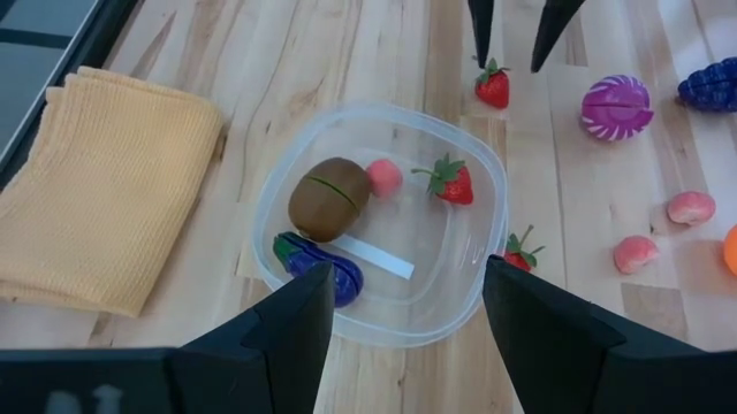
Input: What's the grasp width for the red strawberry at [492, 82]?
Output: Just about 29 mm.
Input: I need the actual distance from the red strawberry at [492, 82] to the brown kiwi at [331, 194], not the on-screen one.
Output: I'd say 191 mm.
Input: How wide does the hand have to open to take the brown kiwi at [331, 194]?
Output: Looks like 65 mm.
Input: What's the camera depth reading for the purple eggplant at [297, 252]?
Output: About 265 mm from the camera.
